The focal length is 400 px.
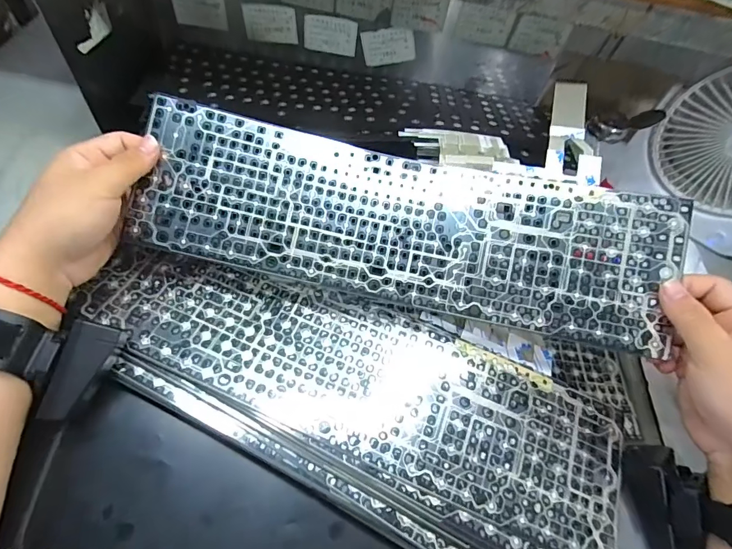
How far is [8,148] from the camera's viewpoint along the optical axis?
449 millimetres

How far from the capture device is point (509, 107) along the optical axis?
49.3cm

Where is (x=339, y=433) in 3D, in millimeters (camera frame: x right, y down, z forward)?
(-20, 120, 304)

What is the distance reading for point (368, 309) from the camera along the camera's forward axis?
1.180 feet

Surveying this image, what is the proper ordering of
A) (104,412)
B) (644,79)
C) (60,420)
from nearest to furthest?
1. (60,420)
2. (104,412)
3. (644,79)

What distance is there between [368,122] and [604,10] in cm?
22.1

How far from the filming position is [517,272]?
321mm

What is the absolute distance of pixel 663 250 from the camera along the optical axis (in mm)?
302

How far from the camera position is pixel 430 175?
1.120ft

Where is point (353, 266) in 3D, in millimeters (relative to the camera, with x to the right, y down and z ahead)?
(-10, -6, 333)

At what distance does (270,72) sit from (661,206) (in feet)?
1.404

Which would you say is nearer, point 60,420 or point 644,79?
point 60,420

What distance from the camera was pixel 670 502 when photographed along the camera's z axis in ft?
0.928

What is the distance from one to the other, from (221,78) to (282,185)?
0.718 feet

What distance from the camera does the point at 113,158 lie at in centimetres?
31.6

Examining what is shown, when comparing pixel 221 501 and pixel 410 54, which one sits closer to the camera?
pixel 221 501

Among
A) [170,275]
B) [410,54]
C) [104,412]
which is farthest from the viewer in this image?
[410,54]

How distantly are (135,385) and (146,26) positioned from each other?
1.312ft

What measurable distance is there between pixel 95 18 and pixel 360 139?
27.0 centimetres

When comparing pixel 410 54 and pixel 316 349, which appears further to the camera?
pixel 410 54

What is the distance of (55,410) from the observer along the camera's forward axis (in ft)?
0.903

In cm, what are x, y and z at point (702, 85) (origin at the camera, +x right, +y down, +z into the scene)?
(35.4, -19.9, 42.5)

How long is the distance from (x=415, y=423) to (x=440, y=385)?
3.7cm
